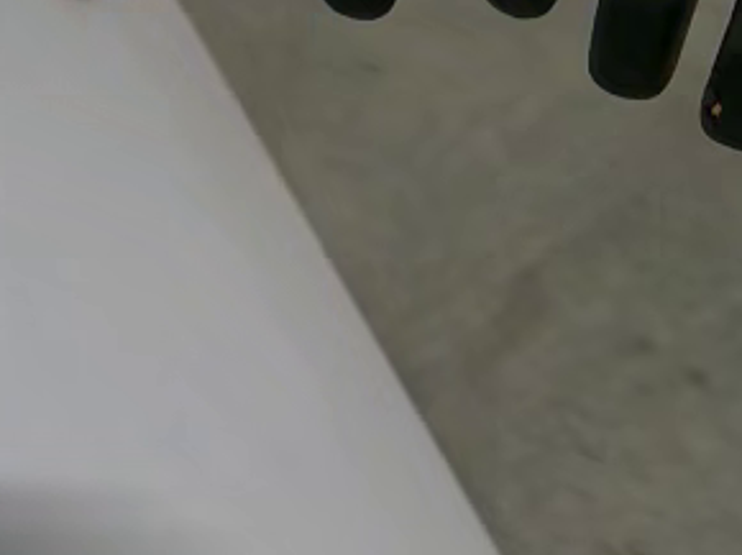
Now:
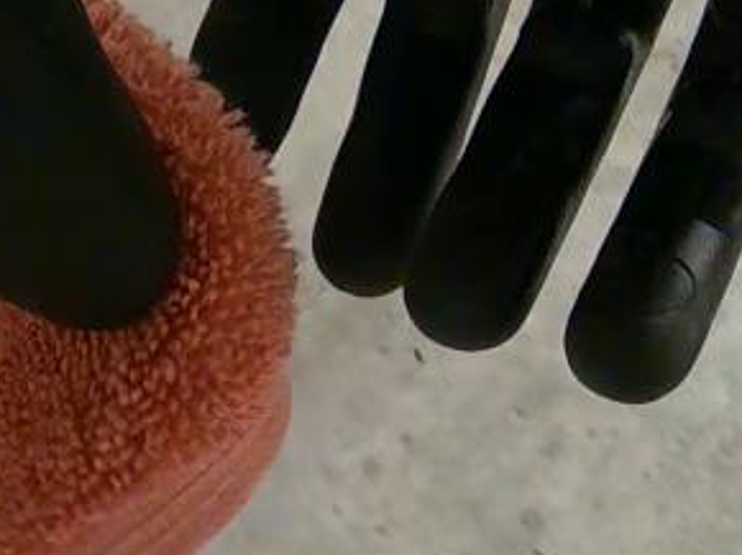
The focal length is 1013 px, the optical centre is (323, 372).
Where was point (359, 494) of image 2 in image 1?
out of view
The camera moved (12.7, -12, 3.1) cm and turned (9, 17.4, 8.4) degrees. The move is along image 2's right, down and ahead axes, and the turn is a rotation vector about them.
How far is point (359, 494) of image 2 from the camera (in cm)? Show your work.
Same point in image 1: out of view, so can't triangulate
Estimated depth ≈ 64.5 cm
